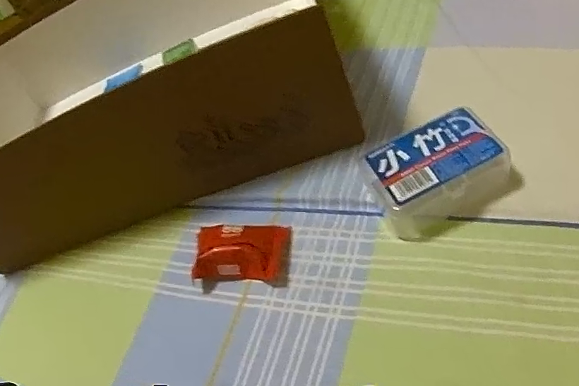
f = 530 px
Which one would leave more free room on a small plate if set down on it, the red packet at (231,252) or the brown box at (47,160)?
the red packet
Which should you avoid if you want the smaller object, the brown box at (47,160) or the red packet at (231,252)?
the brown box
